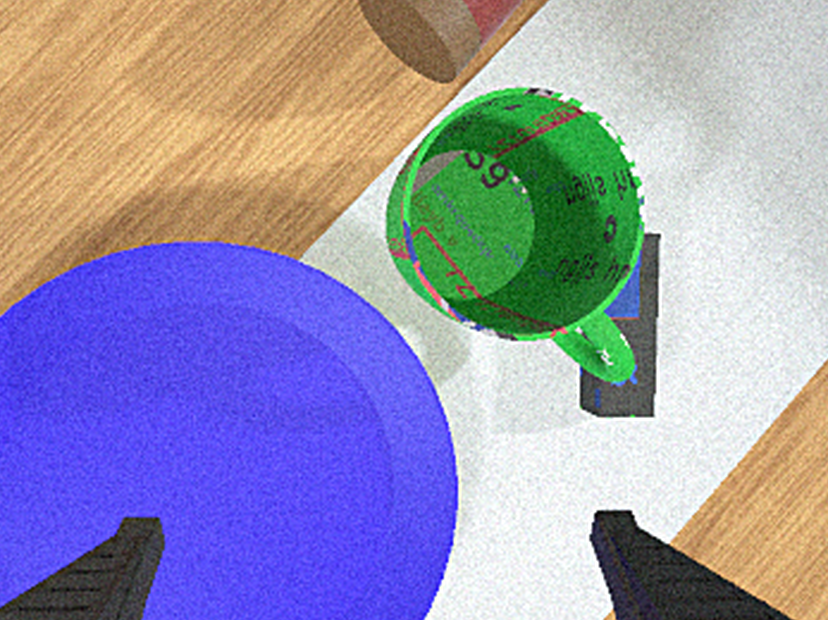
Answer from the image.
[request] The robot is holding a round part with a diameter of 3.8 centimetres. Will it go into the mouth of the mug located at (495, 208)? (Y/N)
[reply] Y
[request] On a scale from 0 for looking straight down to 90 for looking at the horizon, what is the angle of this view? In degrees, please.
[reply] 12
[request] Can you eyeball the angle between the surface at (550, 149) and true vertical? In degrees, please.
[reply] 5
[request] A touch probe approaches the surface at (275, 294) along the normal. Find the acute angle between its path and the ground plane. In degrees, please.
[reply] 63
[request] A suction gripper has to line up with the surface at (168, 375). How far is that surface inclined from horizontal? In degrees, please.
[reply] 0
